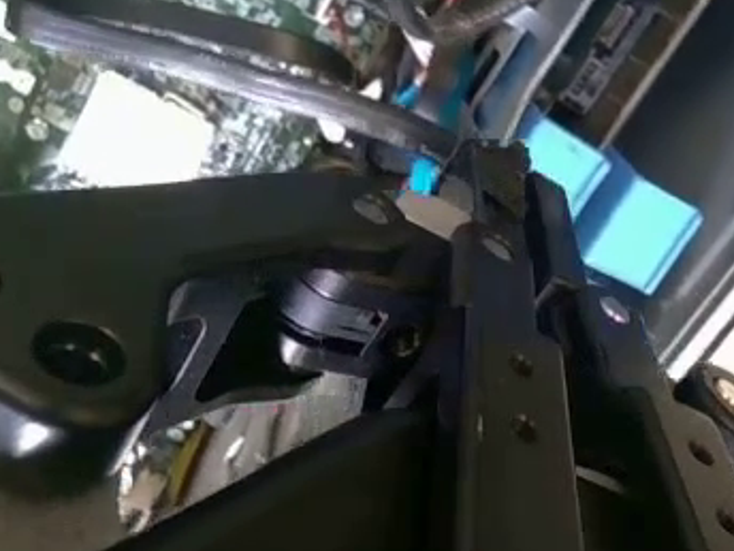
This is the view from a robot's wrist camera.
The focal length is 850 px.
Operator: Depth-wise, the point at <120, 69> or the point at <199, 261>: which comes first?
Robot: the point at <199, 261>
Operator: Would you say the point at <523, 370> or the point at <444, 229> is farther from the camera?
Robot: the point at <444, 229>
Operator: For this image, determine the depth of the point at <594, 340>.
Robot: about 0.111 metres
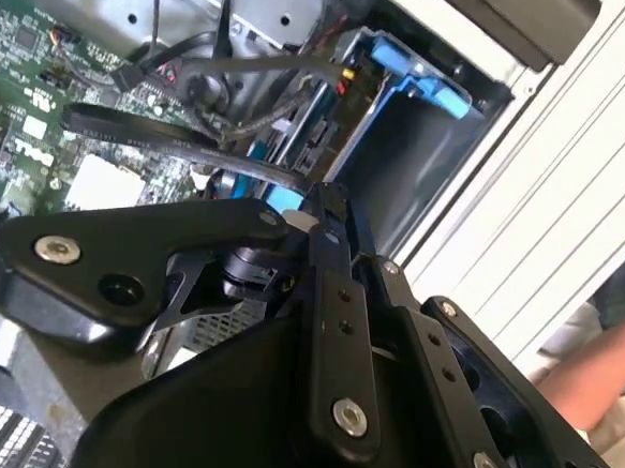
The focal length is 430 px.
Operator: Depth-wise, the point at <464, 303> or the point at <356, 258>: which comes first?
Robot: the point at <356, 258>
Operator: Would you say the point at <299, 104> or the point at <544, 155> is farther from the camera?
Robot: the point at <544, 155>
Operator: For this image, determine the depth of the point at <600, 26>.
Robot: about 0.319 metres
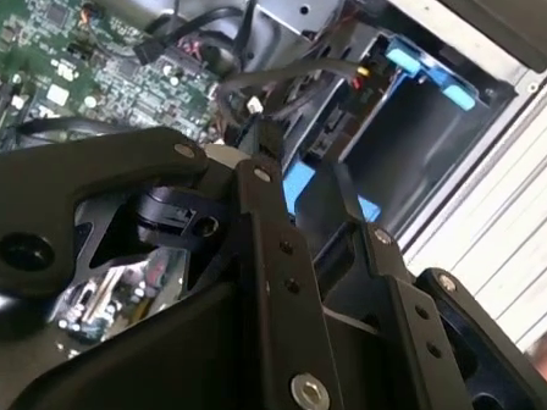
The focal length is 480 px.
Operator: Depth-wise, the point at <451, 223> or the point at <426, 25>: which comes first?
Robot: the point at <426, 25>
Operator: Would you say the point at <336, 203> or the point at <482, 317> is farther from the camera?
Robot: the point at <336, 203>
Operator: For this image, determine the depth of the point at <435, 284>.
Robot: about 0.112 metres
